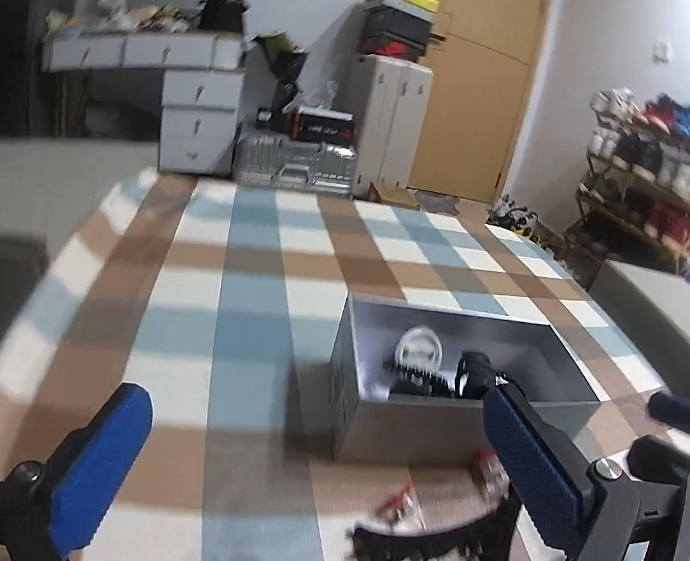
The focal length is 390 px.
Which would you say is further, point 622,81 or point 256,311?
point 622,81

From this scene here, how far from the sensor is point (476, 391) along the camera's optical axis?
253mm

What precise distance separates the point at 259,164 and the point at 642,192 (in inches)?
64.11

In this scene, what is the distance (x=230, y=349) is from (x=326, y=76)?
2.014 meters

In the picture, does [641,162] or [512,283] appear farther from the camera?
[641,162]

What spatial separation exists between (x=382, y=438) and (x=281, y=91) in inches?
75.17

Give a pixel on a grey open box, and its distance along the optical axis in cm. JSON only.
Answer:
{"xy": [405, 427], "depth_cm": 20.9}

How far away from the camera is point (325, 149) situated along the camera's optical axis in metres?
1.453

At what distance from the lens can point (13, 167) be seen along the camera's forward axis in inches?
15.69

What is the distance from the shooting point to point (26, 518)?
0.140 feet

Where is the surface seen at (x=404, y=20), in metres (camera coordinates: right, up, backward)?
(0.293, 1.181, -1.496)

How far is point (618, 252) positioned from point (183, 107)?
6.533ft

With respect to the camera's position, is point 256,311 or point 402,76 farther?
point 402,76

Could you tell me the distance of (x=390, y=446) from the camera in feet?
0.714

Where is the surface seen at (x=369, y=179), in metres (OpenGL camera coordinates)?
(0.116, 0.461, -1.765)

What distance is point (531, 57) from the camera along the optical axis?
2.047 meters

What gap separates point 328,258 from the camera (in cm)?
45.4

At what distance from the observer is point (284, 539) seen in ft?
0.571
